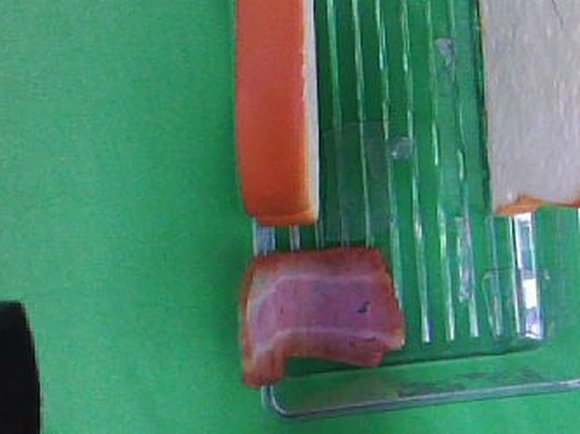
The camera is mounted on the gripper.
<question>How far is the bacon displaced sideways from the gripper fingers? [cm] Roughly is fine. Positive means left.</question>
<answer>3</answer>
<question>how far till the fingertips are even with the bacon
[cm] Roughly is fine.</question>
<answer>21</answer>
